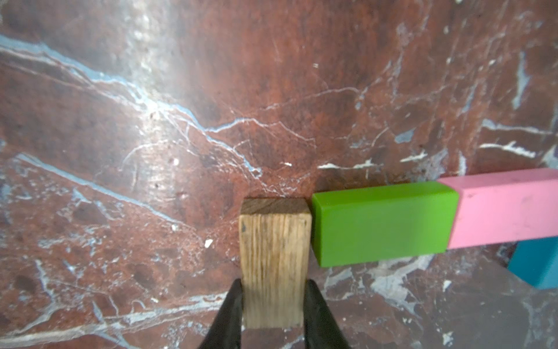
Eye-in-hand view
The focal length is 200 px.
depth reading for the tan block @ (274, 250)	0.082 metres
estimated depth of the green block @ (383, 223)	0.084 metres
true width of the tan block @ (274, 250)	0.029 metres
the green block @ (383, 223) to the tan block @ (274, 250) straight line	0.048 metres
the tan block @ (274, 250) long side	0.058 metres
